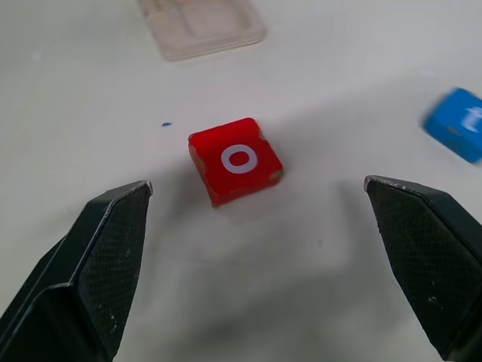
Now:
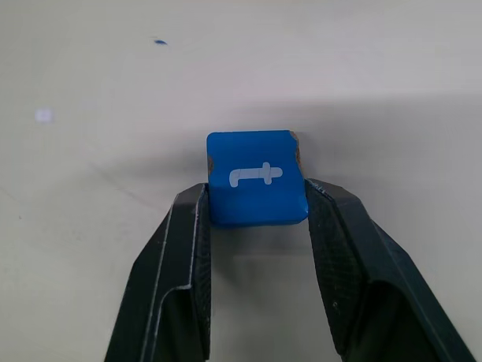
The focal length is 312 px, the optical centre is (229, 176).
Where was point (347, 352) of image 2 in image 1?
on the gripper
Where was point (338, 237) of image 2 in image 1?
on the gripper
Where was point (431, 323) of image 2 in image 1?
on the gripper
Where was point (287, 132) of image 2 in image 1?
moved
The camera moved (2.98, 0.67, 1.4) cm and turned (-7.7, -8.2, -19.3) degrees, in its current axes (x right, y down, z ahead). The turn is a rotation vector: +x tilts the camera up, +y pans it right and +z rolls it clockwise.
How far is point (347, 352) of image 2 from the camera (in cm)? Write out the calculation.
Same point in image 1: it moves with the camera, so can't triangulate
Depth by eye ≈ 6.8 cm
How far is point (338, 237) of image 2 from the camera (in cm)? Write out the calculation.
Same point in image 1: it moves with the camera, so can't triangulate
Depth by eye ≈ 6.9 cm
